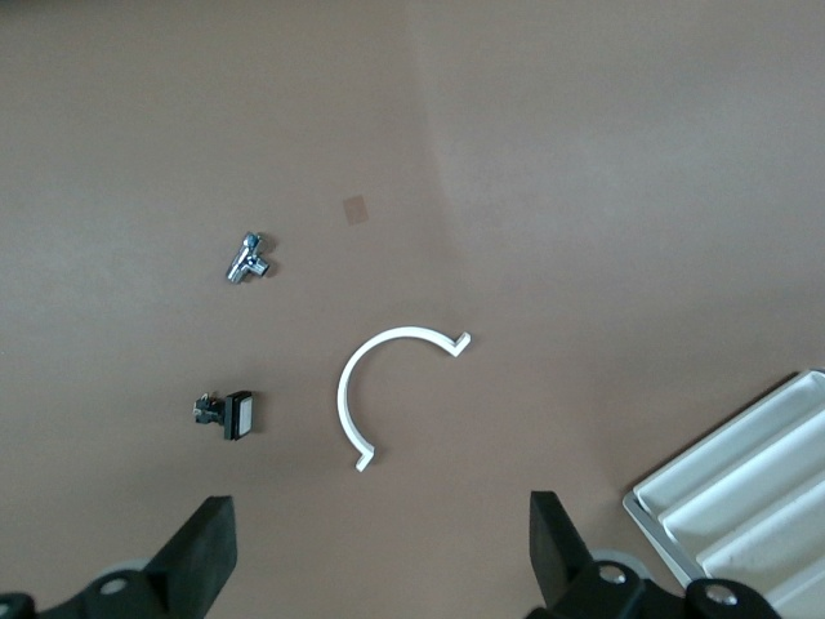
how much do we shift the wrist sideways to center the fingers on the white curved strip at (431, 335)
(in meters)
Right 0.026 m.

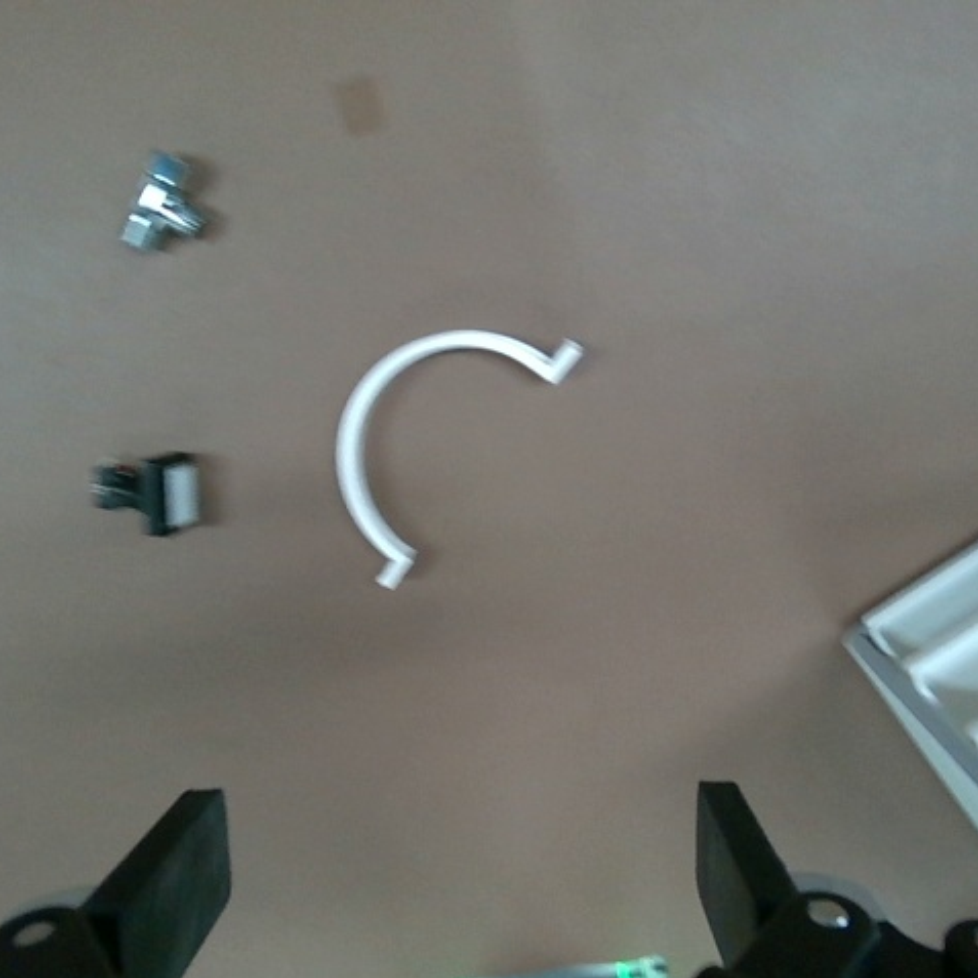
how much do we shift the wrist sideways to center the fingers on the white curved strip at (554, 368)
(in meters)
Right 0.033 m.

